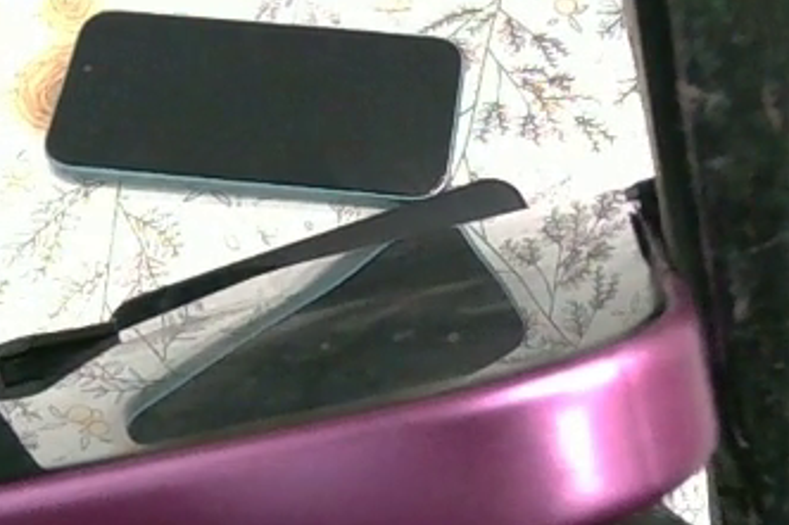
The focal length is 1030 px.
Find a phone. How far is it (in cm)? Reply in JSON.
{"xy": [207, 108], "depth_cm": 37.2}
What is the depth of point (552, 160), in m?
0.370
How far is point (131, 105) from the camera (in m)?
0.373
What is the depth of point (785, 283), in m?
0.064
